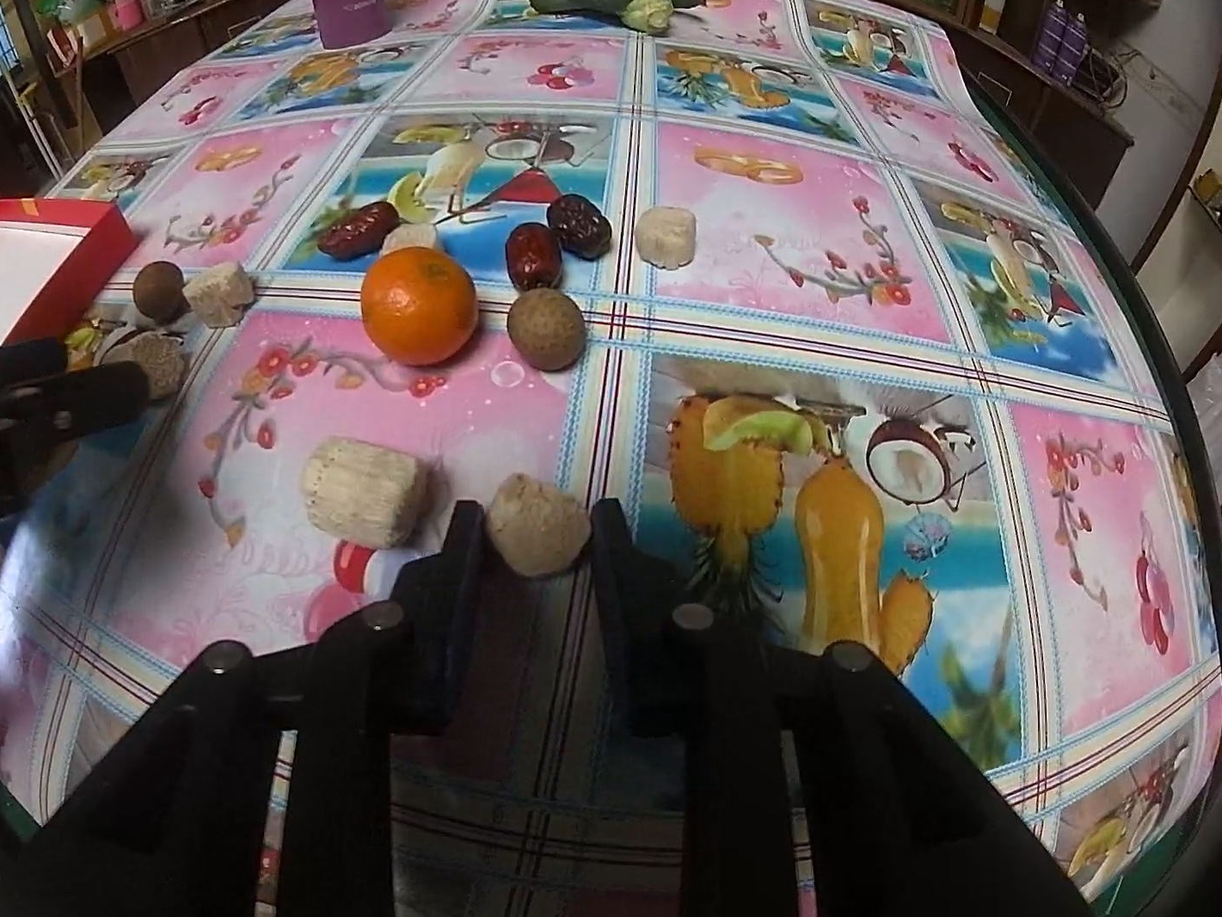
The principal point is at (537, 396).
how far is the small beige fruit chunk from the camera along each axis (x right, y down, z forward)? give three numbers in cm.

(0.2, 3.0, 11.5)

